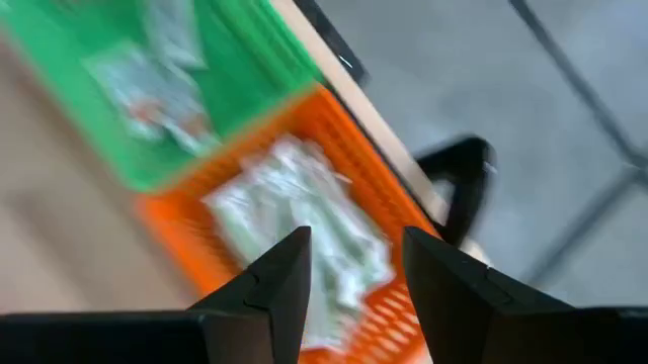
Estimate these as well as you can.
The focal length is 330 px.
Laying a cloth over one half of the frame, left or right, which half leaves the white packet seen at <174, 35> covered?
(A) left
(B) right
(A) left
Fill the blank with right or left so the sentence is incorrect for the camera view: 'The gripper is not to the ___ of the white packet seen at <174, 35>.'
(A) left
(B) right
(B) right
